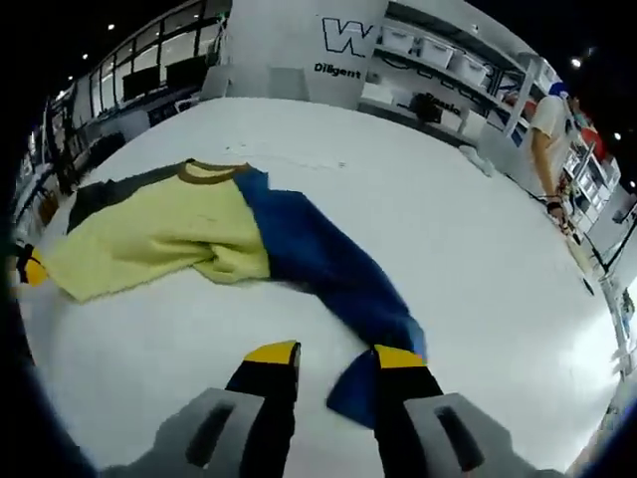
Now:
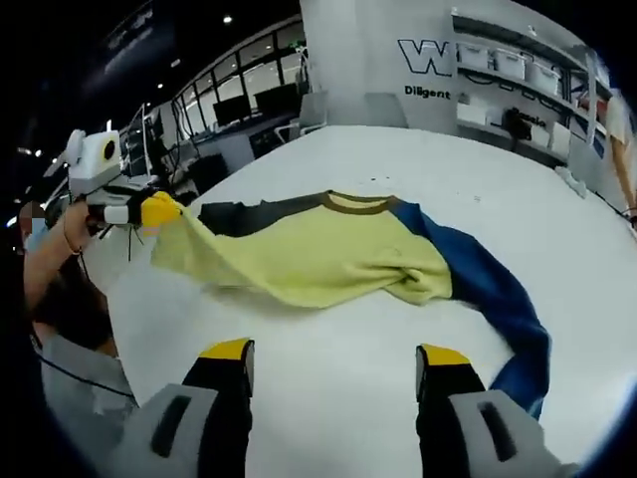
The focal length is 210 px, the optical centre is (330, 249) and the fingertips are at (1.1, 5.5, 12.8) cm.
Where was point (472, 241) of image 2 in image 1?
[306, 208]
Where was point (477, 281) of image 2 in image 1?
[298, 258]
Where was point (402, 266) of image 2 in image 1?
[209, 241]
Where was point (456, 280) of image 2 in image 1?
[272, 257]
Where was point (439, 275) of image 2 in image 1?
[251, 252]
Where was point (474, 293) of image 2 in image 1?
[296, 272]
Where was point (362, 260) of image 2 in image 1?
[173, 233]
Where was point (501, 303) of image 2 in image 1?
[336, 285]
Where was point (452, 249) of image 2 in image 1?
[274, 219]
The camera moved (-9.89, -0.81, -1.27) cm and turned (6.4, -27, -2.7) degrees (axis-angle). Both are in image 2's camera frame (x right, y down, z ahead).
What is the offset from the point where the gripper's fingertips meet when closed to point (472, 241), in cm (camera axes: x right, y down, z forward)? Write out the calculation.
In image 1: (306, 208)
Lens distortion: too large to triangulate
Depth by eye ≈ 21.0 cm
Right of the camera ≈ 16.9 cm
Down from the camera ≈ -1.0 cm
From the fingertips = (right, down, depth) − fingertips = (16.9, -1.0, 21.0) − (1.1, 5.5, 12.8) = (15.8, -6.5, 8.2) cm
Between the fingers? no
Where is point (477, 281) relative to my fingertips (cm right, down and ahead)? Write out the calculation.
In image 1: (298, 258)
Lens distortion: too large to triangulate
Depth by eye ≈ 18.8 cm
Right of the camera ≈ 16.0 cm
Down from the camera ≈ 3.4 cm
From the fingertips = (right, down, depth) − fingertips = (16.0, 3.4, 18.8) − (1.1, 5.5, 12.8) = (14.9, -2.1, 6.0) cm
Between the fingers? no
